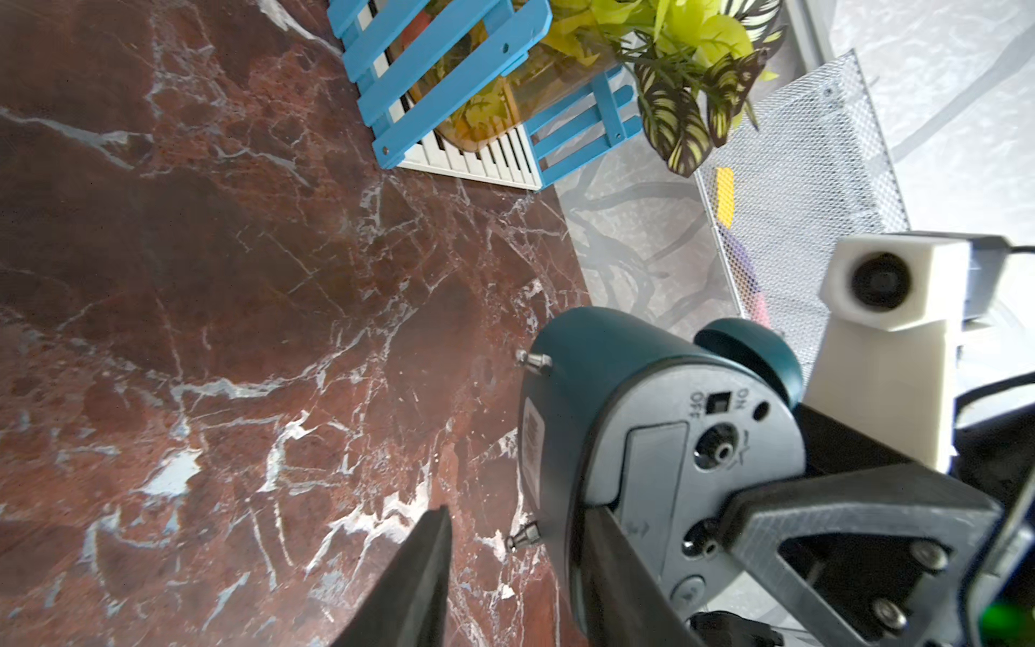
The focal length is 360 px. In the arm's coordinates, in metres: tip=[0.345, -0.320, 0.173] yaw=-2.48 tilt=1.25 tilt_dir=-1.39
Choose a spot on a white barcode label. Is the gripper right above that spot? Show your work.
White barcode label: pixel (533, 427)
Going straight down, the gripper lands at: (251, 537)
Offset right in the image: about 0.012 m
Offset up in the image: about 0.028 m
Image right, in the arm's axes = (cos(yaw), sin(yaw)) = (cos(-2.48), sin(-2.48)) = (-0.789, -0.614)
Image up, in the arm's axes = (-sin(yaw), cos(yaw)) = (0.614, -0.789)
Move = offset right * image right + offset up * image up = 0.012 * (-0.789, -0.614) + 0.028 * (0.614, -0.789) = (0.008, -0.029) m
Goal = tip + move = (0.345, -0.320) + (0.008, -0.029) = (0.353, -0.349) m
Length of the move = sqrt(0.008^2 + (-0.029)^2) = 0.030 m
Lined up (within 0.02 m)? 0.030 >= 0.02, so no
